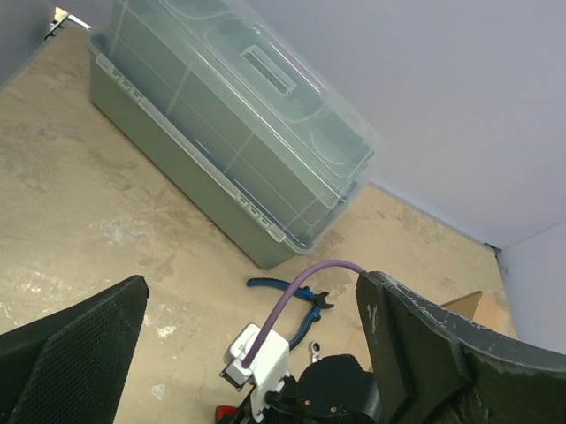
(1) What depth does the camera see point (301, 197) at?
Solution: 47.1 cm
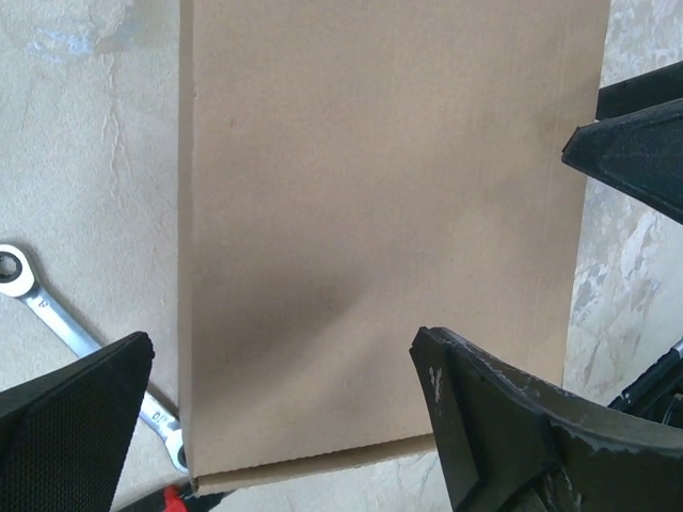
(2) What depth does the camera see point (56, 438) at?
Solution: 8.8 cm
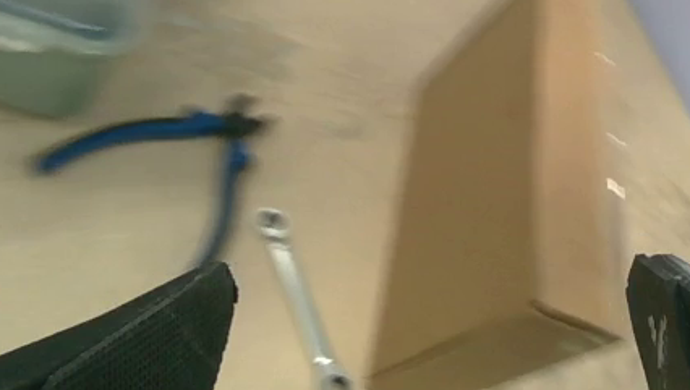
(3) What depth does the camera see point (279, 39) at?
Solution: 57.1 cm
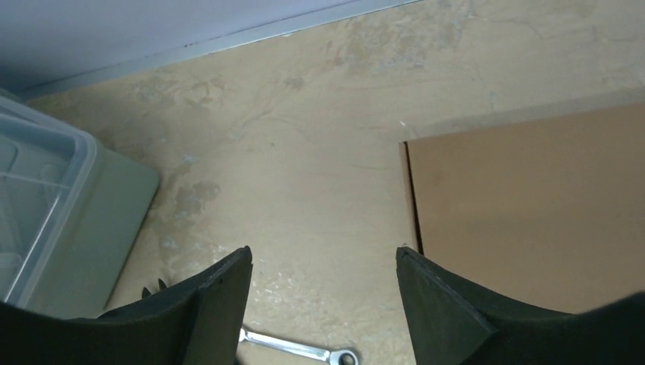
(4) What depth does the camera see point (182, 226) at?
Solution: 38.4 cm
